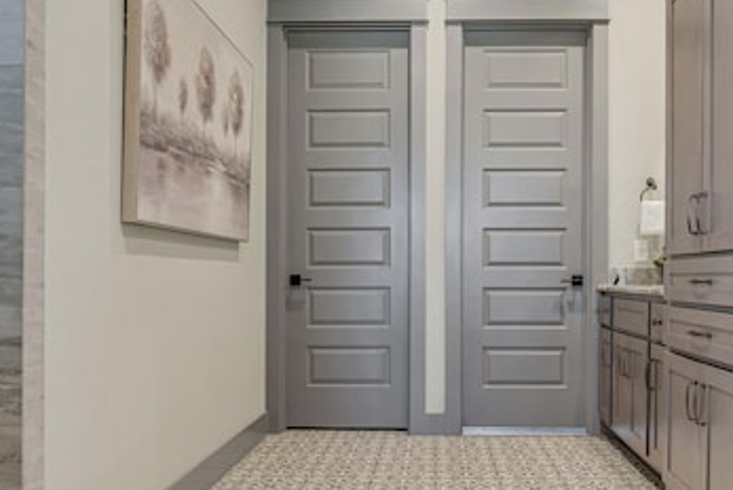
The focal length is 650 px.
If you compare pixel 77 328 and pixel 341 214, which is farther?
pixel 341 214

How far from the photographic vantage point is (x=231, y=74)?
10.7 ft

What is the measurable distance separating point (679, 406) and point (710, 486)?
40 cm

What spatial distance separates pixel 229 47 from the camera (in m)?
3.25

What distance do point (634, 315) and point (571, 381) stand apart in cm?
89

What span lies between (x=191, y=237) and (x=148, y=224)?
0.48 metres

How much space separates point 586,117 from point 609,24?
0.57 meters

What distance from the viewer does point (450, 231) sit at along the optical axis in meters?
3.98

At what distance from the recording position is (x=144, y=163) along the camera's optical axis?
7.51 ft

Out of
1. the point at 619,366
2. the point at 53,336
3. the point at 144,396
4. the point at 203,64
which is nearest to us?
the point at 53,336

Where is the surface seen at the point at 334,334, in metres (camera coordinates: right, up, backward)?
(-0.19, -0.57, -4.11)

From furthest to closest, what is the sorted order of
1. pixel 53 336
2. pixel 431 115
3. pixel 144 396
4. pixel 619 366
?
pixel 431 115 → pixel 619 366 → pixel 144 396 → pixel 53 336

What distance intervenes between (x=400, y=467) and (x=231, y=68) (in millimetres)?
2128

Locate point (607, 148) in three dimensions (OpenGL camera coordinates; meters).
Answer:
(1.48, 0.58, -3.90)

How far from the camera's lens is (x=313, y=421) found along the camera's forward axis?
4.07 meters

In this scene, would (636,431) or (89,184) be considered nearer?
(89,184)

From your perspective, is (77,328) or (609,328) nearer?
(77,328)

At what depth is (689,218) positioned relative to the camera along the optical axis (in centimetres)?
230

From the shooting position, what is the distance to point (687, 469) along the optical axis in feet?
7.44

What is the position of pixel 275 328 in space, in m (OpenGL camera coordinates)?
(-0.54, -0.52, -4.03)

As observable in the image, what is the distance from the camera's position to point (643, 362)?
119 inches

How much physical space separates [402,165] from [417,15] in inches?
35.7

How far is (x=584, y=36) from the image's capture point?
13.3ft
